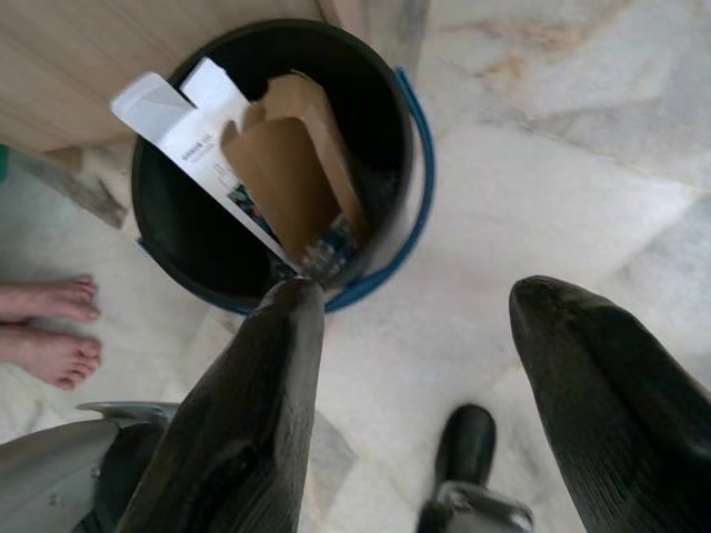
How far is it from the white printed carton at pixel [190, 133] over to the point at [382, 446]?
Just about 49.4 cm.
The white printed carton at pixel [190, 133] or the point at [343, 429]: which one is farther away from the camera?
The point at [343, 429] is the more distant one.
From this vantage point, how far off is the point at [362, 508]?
The point at [362, 508] sits about 65.3 cm away.
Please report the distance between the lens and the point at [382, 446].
Close to 65.3 cm.
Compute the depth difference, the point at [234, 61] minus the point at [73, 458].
Around 19.3 cm deeper.
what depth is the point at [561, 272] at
Depth: 62.7 cm.
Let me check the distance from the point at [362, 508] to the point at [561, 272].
I get 44.4 cm.
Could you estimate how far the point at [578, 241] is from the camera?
It's 62.6 cm away.
